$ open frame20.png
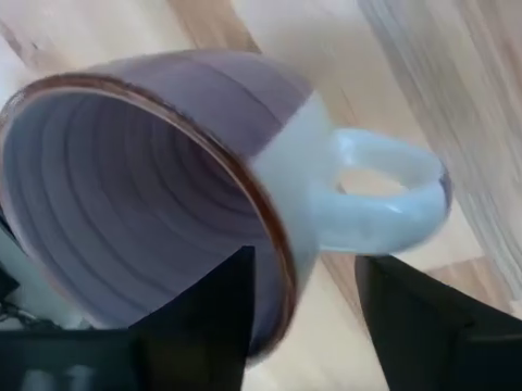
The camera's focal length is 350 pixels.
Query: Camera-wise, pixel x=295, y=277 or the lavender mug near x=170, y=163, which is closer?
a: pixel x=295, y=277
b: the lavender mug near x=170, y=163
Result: a
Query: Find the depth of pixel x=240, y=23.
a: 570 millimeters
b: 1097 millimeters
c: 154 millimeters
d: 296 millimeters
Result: c
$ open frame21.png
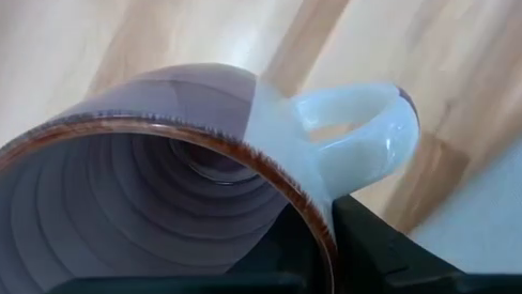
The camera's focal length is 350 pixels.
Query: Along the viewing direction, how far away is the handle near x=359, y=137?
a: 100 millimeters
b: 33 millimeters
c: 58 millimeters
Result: a
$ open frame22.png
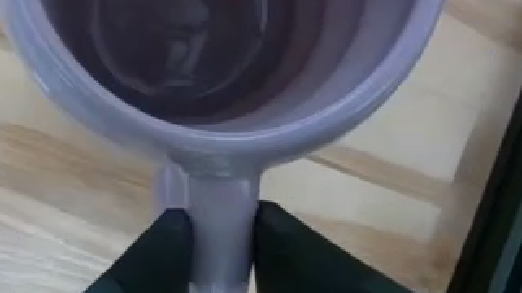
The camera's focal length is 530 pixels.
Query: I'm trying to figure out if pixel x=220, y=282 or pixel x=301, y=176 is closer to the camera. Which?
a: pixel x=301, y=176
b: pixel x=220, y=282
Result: b
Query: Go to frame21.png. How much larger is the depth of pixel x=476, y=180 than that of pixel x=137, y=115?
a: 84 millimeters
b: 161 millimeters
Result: b
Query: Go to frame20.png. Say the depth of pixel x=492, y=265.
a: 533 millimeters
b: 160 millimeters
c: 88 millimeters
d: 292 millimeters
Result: b
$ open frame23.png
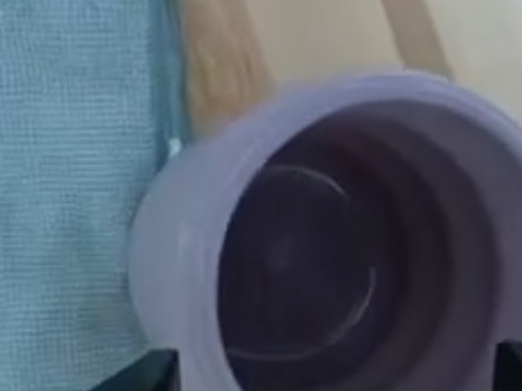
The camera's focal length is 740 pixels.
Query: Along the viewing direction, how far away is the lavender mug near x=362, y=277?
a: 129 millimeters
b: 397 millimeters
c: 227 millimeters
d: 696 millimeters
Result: c
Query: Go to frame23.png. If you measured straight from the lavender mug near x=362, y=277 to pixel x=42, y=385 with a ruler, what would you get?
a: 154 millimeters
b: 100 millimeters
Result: b
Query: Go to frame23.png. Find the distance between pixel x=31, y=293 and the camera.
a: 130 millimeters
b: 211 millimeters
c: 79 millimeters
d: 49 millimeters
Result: b
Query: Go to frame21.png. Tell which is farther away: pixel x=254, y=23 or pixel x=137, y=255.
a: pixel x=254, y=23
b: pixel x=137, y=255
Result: a
